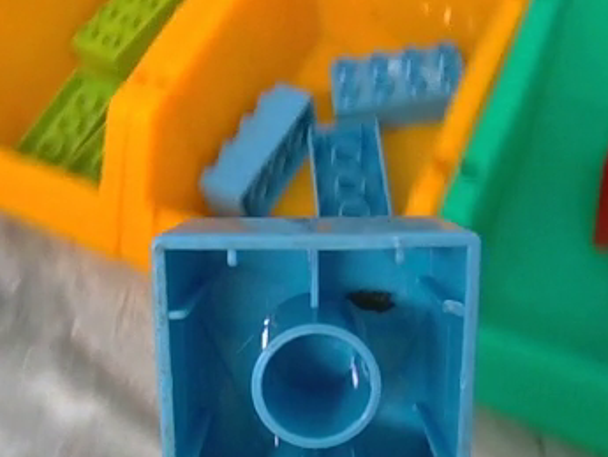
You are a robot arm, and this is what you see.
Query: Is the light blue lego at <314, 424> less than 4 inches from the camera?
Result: yep
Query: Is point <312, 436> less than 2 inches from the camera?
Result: nope
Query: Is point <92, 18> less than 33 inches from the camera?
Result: yep
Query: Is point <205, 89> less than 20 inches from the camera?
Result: yep
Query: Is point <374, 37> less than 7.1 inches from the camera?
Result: nope
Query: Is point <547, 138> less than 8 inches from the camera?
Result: nope
